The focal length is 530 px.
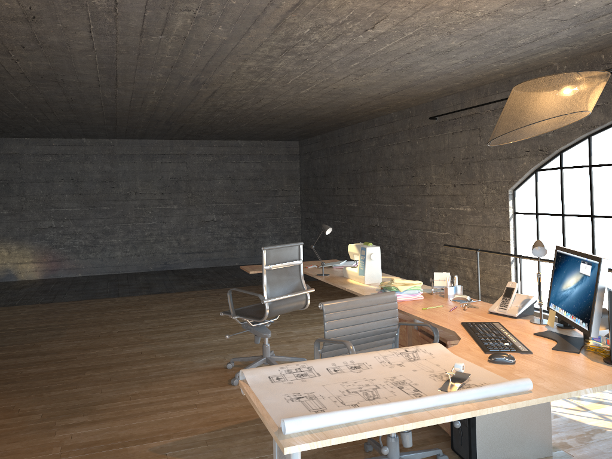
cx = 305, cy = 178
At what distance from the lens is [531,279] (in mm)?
26468

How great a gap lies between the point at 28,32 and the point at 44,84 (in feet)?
5.81

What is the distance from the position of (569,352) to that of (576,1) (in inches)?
83.9

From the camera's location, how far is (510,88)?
5.33 meters

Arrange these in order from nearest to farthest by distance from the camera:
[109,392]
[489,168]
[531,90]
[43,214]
[531,90]
[109,392]
[489,168]
[43,214]

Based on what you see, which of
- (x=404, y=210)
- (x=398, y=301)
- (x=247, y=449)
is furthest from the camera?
(x=404, y=210)

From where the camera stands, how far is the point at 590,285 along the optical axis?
6.89 feet

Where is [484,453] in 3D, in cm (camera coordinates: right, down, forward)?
(90, 138, 265)

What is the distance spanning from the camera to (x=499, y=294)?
5516 millimetres

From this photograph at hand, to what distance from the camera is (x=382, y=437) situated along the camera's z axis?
3.00 m

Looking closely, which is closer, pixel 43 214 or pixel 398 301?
pixel 398 301

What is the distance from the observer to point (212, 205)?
1081 cm

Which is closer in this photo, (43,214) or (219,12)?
(219,12)

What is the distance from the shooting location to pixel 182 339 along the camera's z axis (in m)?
5.14

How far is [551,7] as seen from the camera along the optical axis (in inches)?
129

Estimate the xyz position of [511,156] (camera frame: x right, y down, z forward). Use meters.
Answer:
(2.07, -0.22, 5.32)

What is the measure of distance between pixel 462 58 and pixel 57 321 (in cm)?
515

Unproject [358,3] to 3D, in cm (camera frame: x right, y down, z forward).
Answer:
(31, -104, 312)

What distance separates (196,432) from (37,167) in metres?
8.09

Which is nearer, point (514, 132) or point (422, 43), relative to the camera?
point (514, 132)

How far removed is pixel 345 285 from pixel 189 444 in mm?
1426

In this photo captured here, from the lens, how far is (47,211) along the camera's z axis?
9.78 meters

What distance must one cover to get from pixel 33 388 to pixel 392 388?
128 inches
